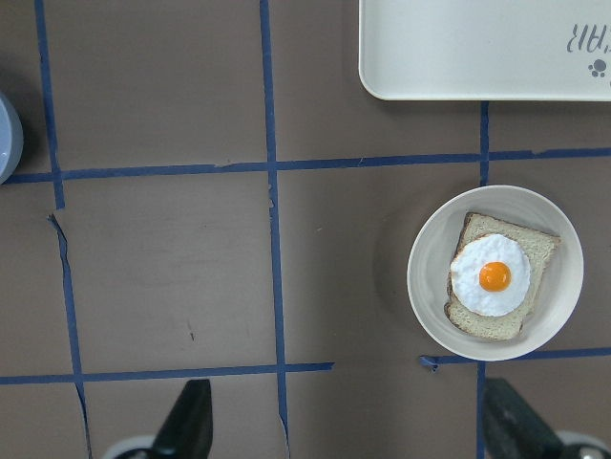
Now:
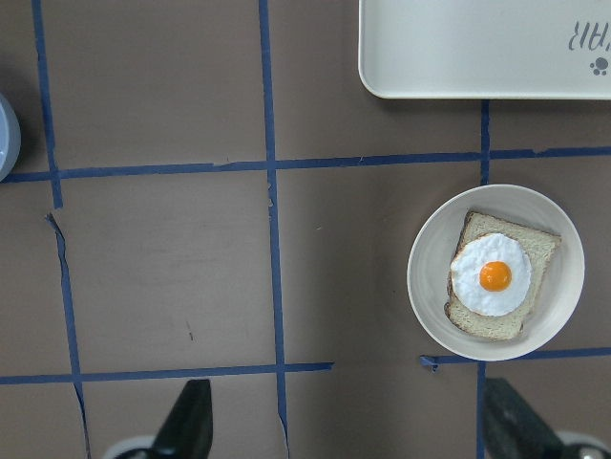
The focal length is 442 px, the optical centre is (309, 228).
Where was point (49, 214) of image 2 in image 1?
[51, 215]
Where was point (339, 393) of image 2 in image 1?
[339, 393]
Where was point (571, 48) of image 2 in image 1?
[569, 50]
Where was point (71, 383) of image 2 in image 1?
[72, 383]
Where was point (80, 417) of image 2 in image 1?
[81, 417]
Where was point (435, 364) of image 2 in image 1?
[435, 364]
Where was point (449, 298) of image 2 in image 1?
[448, 299]
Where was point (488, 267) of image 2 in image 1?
[487, 267]
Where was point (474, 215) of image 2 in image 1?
[473, 216]
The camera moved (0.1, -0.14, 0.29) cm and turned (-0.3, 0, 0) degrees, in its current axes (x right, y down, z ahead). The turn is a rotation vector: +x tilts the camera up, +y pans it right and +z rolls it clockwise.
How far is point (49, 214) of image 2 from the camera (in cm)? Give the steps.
Same point in image 1: (51, 215)
Lens distortion: small
Without the rotation = (51, 215) rotated by (0.3, 0, 0) degrees = (51, 213)
Shift in x = 51 - 49 = 2 px, too small to triangulate
Depth by eye ≈ 49.9 cm
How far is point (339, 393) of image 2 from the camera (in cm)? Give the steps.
Same point in image 1: (339, 393)
Lens distortion: small
Without the rotation = (339, 393) rotated by (0.3, 0, 0) degrees = (339, 390)
Shift in y = 390 - 393 = -3 px, too small to triangulate
Depth by eye ≈ 53.3 cm
